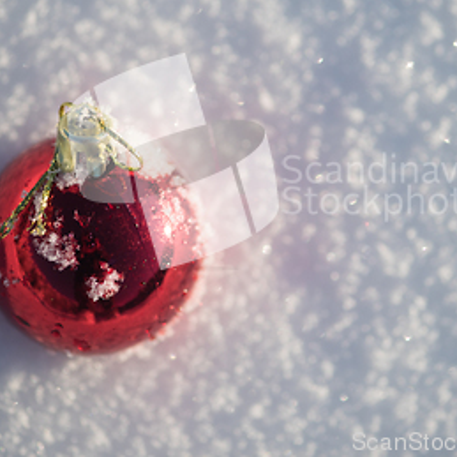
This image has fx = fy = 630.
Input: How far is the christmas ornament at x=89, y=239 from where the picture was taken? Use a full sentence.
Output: Along the camera's viewing axis, the christmas ornament at x=89, y=239 is 159 mm out.
